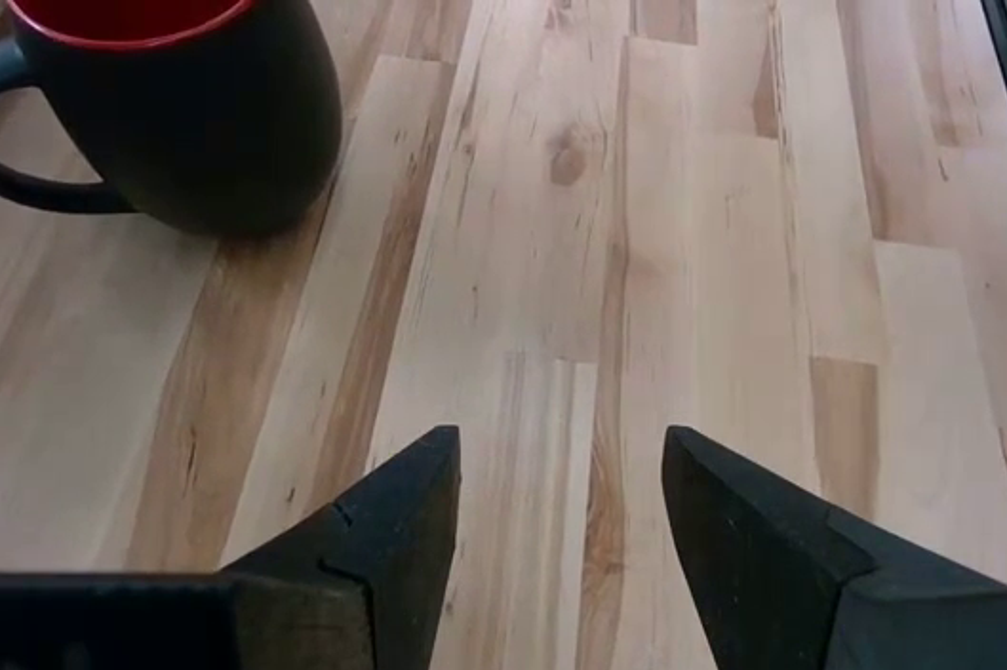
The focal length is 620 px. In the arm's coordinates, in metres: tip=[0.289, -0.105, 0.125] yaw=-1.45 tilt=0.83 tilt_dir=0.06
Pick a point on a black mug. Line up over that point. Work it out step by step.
Black mug: at (187, 84)
Spot straight below the gripper: (517, 568)
Offset right in the image ≈ -0.114 m
Offset up in the image ≈ 0.135 m
Image right, in the arm's axes = (cos(yaw), sin(yaw)) = (cos(-1.45), sin(-1.45)) = (0.121, -0.993)
Image up, in the arm's axes = (-sin(yaw), cos(yaw)) = (0.993, 0.121)
Move = offset right · image right + offset up · image up = -0.114 · (0.121, -0.993) + 0.135 · (0.993, 0.121) = (0.120, 0.130) m
Target = tip + move = (0.289, -0.105) + (0.120, 0.130) = (0.409, 0.025) m
Distance to move = √(0.120² + 0.130²) = 0.177 m
Lined up already (within 0.02 m)? 0.177 ≥ 0.02, so no
